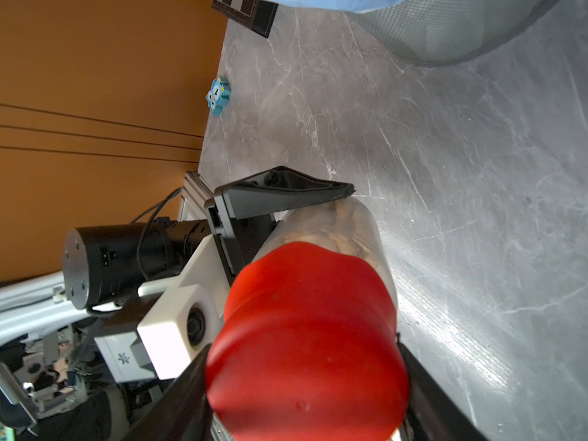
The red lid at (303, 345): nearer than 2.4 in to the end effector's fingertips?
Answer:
yes
